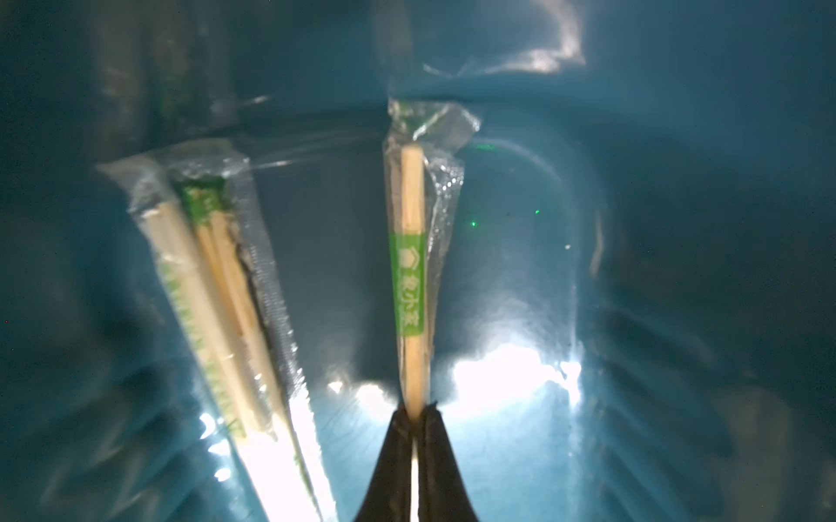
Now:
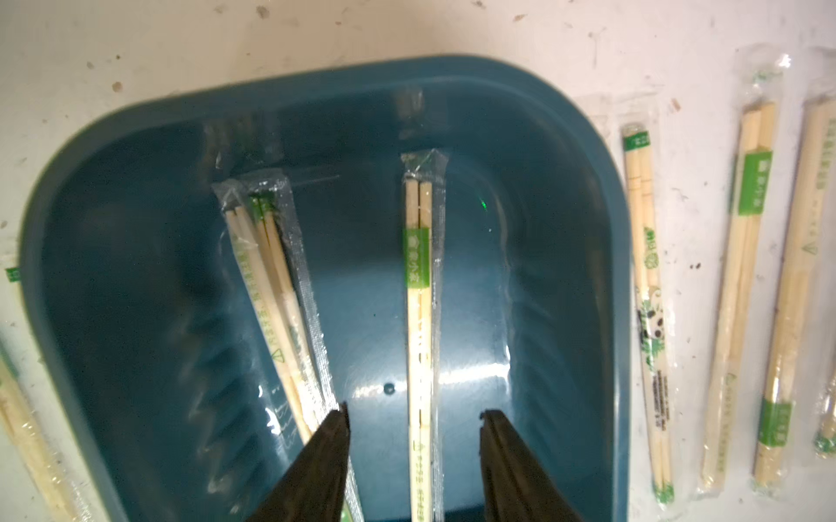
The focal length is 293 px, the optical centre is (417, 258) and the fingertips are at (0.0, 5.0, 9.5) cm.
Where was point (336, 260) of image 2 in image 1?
[327, 284]
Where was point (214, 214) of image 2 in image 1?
[121, 214]
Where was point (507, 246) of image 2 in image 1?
[598, 274]
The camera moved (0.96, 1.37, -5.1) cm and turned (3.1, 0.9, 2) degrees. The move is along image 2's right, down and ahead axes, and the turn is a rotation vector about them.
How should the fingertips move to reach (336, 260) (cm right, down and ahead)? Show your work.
Match in image 1: (327, 284)
Lens distortion: small
With the camera's turn undone = (327, 284) rotated by (-3.1, -0.9, -2) degrees = (323, 303)
Shift in y = 303 - 260 = 43 px
Pixels from centre = 303 - 258 = 45 px
Depth = (focal length · move down - pixels from centre · move ahead) / shift = (293 · 1.37 - 45 · (-5.1)) / 43 = (401.41 - (-229.5)) / 43 = 630.91 / 43 = 14.7 cm
Right of the camera = (x - centre x) · depth / focal length = (336 - 417) · 14.7 / 293 = -4.1 cm
Down from the camera = (y - centre y) · depth / focal length = (260 - 258) · 14.7 / 293 = 0.1 cm
Offset = (right, down, depth) - fingertips = (-4.1, 0.1, 14.7) - (0.0, 5.0, 9.5) = (-4.1, -4.9, 5.2) cm
Would the fingertips close on that exact spot? no
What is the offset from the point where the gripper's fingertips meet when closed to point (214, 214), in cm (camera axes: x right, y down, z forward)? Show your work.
Match in image 1: (121, 214)
Lens distortion: small
With the camera's turn undone = (121, 214) rotated by (-3.1, -0.9, -2) degrees = (112, 240)
Shift in x = 112 - 214 = -102 px
Pixels from centre = 112 - 417 = -305 px
Depth = (focal length · move right - pixels from centre · move ahead) / shift = (293 · 0.96 - (-305) · (-5.1)) / (-102) = (281.28 - 1555.5) / (-102) = -1274.22 / (-102) = 12.5 cm
Right of the camera = (x - centre x) · depth / focal length = (214 - 417) · 12.5 / 293 = -8.7 cm
Down from the camera = (y - centre y) · depth / focal length = (214 - 258) · 12.5 / 293 = -1.9 cm
Offset = (right, down, depth) - fingertips = (-8.7, -1.9, 12.5) - (0.0, 5.0, 9.5) = (-8.7, -6.9, 3.0) cm
Would the fingertips close on that exact spot? no
